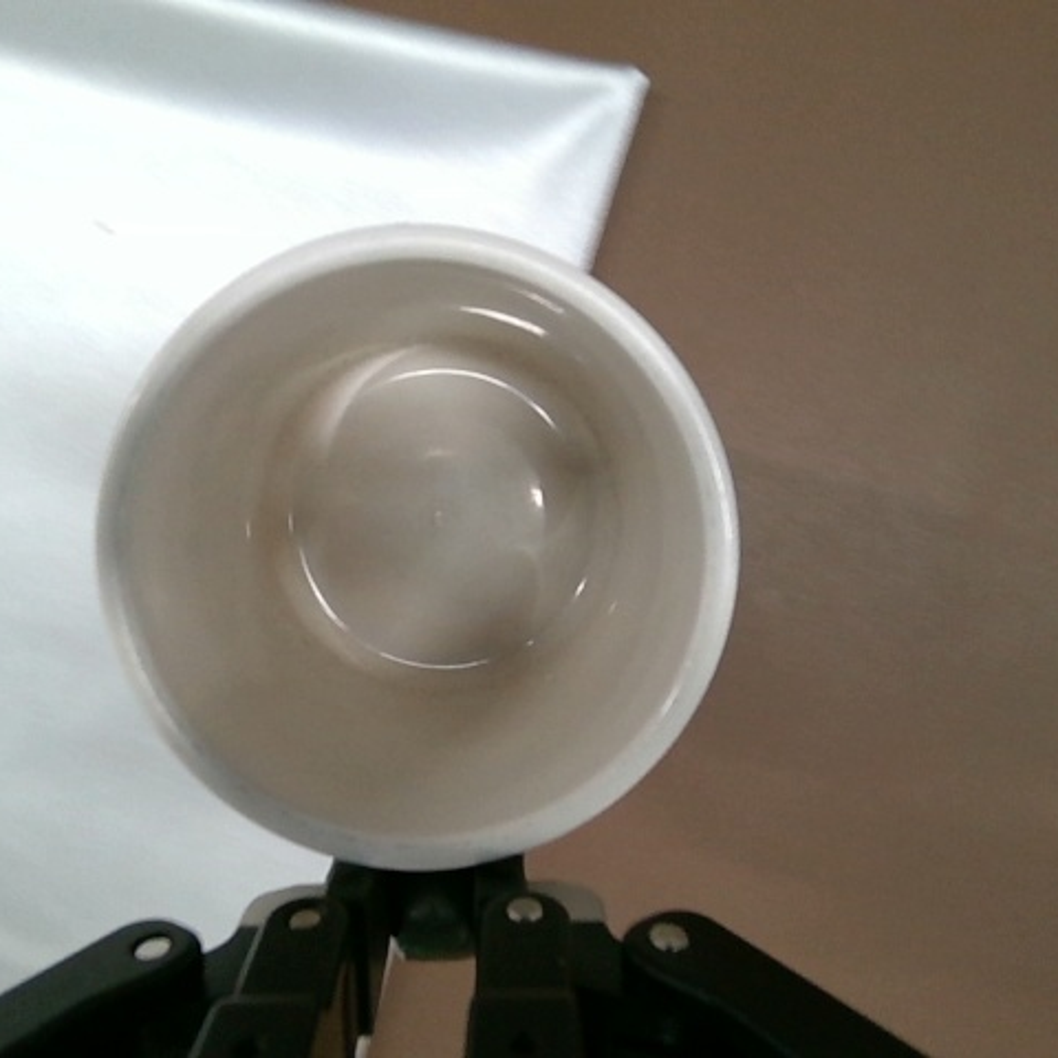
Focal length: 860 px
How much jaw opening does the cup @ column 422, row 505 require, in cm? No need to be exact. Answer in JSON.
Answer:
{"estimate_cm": 10}
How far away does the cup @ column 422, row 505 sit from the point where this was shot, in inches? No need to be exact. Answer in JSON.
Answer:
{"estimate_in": 8}
